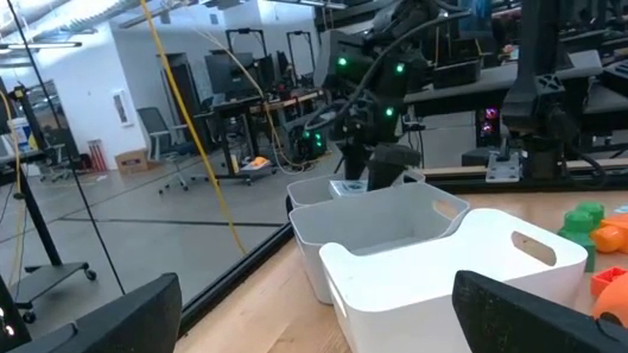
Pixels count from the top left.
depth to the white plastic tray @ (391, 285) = 0.391 m
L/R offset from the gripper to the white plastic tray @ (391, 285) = Right 0.102 m
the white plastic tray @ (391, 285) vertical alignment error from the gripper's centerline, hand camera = Down 0.143 m
